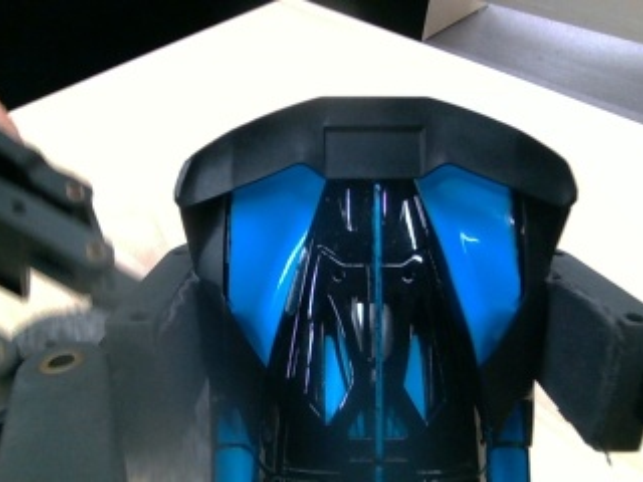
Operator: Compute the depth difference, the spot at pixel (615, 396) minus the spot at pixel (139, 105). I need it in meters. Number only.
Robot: -0.371
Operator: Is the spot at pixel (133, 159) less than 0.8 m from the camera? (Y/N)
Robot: Y
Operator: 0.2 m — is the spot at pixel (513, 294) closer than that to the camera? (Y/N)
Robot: Y
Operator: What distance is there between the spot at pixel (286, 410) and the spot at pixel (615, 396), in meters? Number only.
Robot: 0.050
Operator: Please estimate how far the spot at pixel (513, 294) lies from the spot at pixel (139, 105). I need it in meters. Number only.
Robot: 0.444
